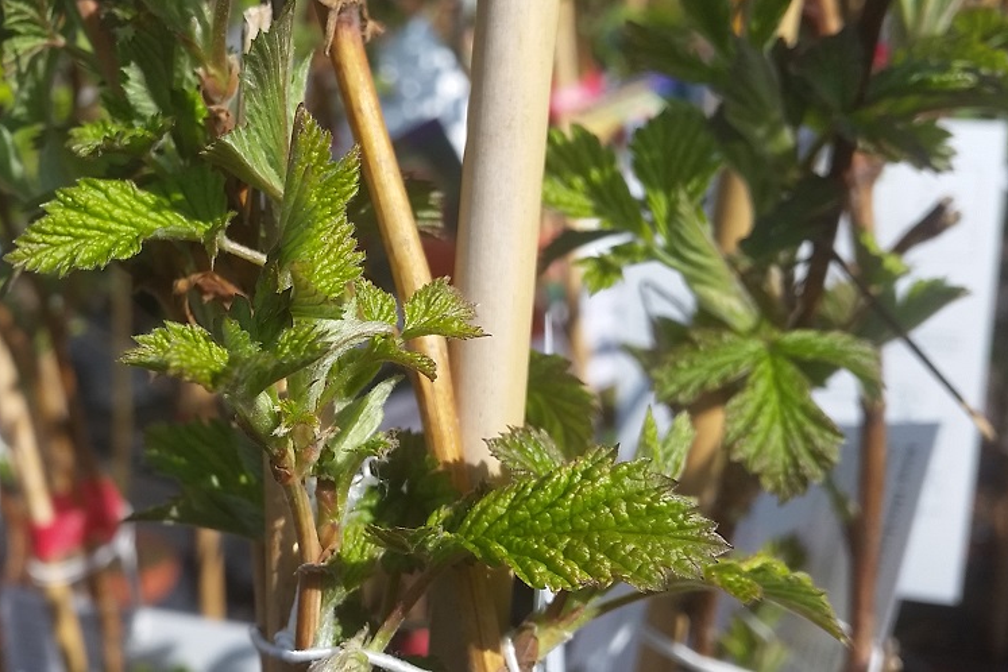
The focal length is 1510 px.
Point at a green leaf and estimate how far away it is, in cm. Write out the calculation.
Pixel: (590, 525)
Endpoints: (459, 522), (714, 532)
Apparent size = √((714 − 459)² + (532 − 522)²) = 255 px
True size ≈ 3.9 cm
Depth = focal length × true size ÷ apparent size = 1510 × 3.9 ÷ 255 = 23.1 cm
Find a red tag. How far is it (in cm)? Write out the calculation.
Pixel: (78, 521)
Endpoints: (31, 552), (120, 494)
Apparent size = √((120 − 31)² + (552 − 494)²) = 106 px
True size ≈ 3.6 cm
Depth = focal length × true size ÷ apparent size = 1510 × 3.6 ÷ 106 = 51.3 cm
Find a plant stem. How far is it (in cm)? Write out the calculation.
Pixel: (308, 557)
Endpoints: (296, 475), (311, 645)
Apparent size = √((311 − 296)² + (645 − 475)²) = 171 px
True size ≈ 2.7 cm
Depth = focal length × true size ÷ apparent size = 1510 × 2.7 ÷ 171 = 23.8 cm
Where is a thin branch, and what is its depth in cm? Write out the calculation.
Pixel: (918, 352)
Endpoints: (830, 251), (996, 440)
Apparent size = √((996 − 830)² + (440 − 251)²) = 252 px
True size ≈ 5.3 cm
Depth = focal length × true size ÷ apparent size = 1510 × 5.3 ÷ 252 = 31.8 cm
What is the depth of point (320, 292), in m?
0.218
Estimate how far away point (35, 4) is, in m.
0.253
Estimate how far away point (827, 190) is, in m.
0.301
